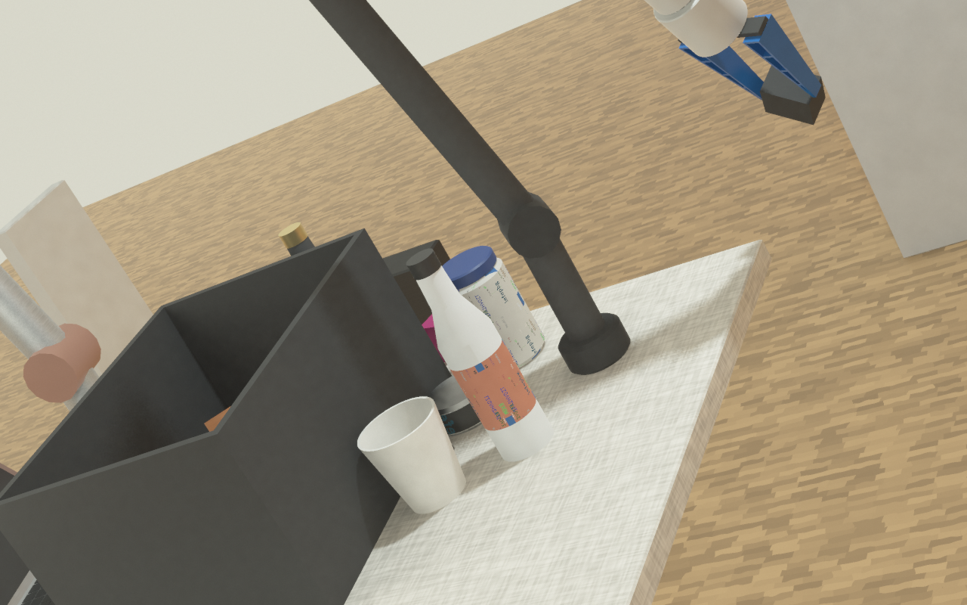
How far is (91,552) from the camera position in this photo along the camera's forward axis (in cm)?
160.5

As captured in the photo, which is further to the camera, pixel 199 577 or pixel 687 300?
pixel 687 300

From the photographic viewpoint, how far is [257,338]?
1.916 metres

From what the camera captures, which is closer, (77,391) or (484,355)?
(484,355)

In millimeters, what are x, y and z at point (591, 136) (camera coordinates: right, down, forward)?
(320, -492, 4848)

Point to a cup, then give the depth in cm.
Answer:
[415,456], 160.9 cm

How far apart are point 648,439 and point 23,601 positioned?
0.832 meters

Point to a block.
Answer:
(790,98)

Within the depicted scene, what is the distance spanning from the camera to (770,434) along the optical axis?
2881 millimetres

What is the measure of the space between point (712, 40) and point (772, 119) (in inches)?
105.42

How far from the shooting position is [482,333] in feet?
5.248

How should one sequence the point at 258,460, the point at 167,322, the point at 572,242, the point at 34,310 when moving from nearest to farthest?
the point at 258,460
the point at 167,322
the point at 34,310
the point at 572,242

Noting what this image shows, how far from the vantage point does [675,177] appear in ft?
13.815

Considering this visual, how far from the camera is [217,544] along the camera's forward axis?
61.05 inches

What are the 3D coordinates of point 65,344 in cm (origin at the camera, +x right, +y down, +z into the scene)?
(-55.0, 5.5, 214.8)

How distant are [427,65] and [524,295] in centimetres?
289.8

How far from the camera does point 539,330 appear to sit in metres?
1.857

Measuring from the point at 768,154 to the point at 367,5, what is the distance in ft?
8.413

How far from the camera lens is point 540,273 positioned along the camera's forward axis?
1.705 meters
